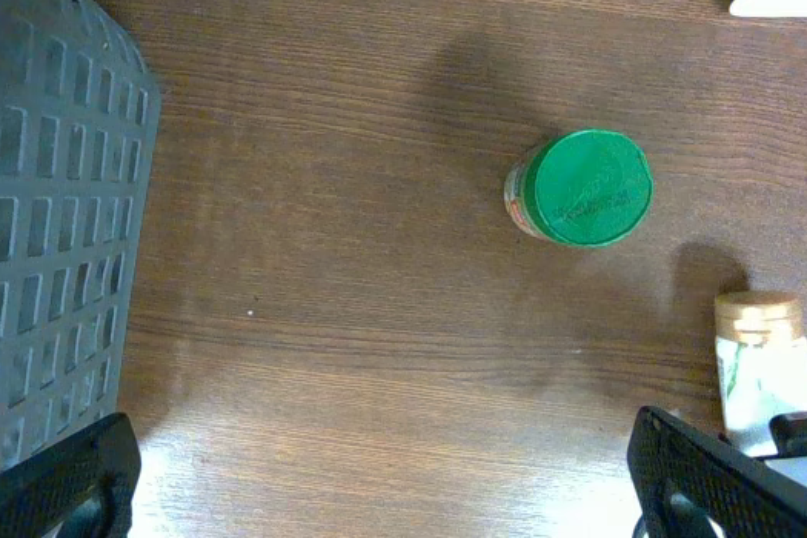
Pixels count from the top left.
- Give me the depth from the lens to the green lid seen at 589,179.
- 277 millimetres
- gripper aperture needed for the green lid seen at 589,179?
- 68 millimetres
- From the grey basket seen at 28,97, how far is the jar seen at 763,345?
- 432 millimetres
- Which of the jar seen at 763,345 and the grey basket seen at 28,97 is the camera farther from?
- the jar
